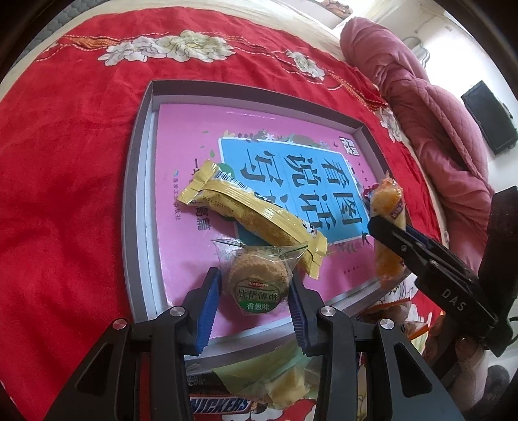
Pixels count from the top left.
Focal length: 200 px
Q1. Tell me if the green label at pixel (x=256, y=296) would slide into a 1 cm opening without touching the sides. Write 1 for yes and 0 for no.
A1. 0

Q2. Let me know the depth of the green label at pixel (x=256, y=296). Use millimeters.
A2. 101

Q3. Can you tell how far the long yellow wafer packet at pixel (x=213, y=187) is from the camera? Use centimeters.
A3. 12.9

